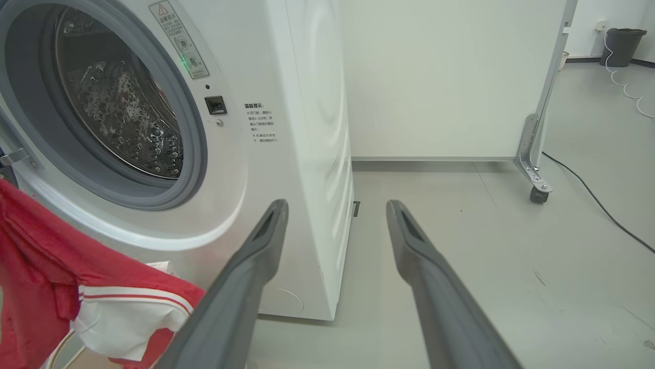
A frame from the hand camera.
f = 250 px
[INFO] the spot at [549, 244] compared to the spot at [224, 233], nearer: the spot at [224, 233]
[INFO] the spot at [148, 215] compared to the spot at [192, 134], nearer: the spot at [192, 134]
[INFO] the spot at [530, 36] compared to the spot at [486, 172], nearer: the spot at [530, 36]
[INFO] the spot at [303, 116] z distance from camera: 32cm
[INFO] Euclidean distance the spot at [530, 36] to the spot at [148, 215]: 103cm
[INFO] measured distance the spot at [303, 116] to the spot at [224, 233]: 22cm
